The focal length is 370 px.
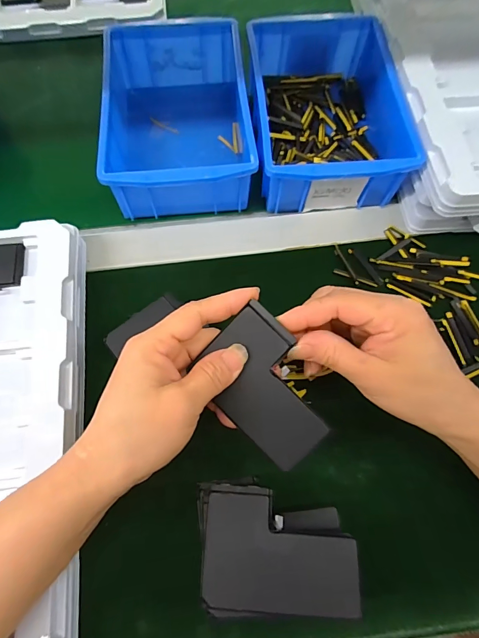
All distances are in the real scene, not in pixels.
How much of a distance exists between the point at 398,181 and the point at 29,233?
12.95 inches

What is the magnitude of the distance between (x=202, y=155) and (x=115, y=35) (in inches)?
5.68

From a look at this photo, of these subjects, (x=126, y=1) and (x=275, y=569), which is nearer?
(x=275, y=569)

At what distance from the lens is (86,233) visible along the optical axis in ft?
1.156

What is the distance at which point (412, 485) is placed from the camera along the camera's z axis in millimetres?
271

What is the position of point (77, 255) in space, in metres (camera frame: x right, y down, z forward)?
(-0.141, -0.055, 0.321)

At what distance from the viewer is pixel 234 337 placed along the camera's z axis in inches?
9.12

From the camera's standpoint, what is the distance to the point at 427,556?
25.8 centimetres

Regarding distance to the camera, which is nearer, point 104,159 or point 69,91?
point 104,159

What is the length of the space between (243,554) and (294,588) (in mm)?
34

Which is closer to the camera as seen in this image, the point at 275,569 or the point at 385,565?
the point at 275,569

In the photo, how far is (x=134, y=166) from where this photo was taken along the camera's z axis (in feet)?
1.212

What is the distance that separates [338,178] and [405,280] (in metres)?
0.108

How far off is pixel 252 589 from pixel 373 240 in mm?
298

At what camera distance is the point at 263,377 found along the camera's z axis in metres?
0.231

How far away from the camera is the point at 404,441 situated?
0.278m

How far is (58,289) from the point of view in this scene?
297 mm

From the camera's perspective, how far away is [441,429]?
22.4 centimetres

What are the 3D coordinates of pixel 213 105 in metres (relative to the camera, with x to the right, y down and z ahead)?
(-0.029, -0.235, 0.417)

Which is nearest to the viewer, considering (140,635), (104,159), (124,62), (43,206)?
(140,635)

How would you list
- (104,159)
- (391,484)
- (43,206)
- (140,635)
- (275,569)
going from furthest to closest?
(43,206)
(104,159)
(391,484)
(140,635)
(275,569)

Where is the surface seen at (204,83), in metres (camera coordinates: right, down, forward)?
(-0.040, -0.269, 0.432)

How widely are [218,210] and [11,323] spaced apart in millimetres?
207
